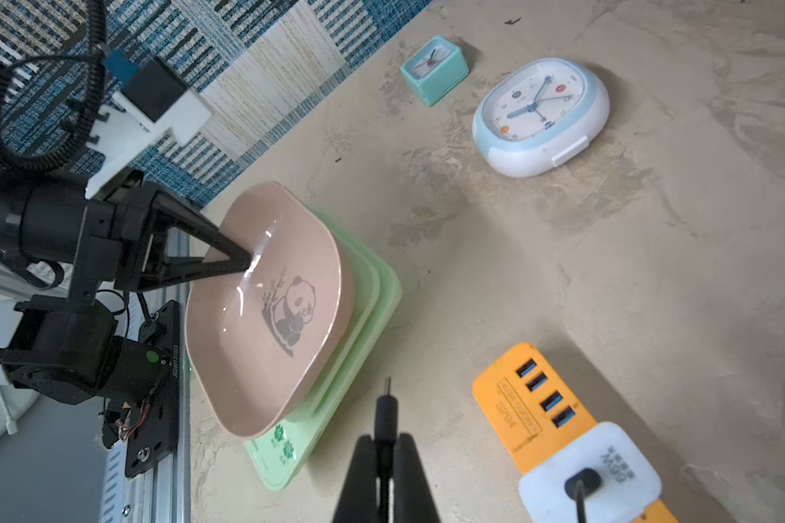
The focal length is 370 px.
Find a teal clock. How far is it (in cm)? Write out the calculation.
Pixel: (437, 68)
Edge pixels: (413, 89), (459, 48)
Size in pixels = √((459 - 413)² + (89 - 48)²) = 62 px
Physical size ≈ 6.5 cm
Depth = focal length × physical size / size in pixels = 370 × 6.5 / 62 = 38.8 cm
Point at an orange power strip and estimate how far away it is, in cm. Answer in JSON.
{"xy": [533, 408], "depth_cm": 21.9}
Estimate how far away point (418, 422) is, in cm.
28.0
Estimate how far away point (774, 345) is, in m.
0.202
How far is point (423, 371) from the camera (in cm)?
29.7
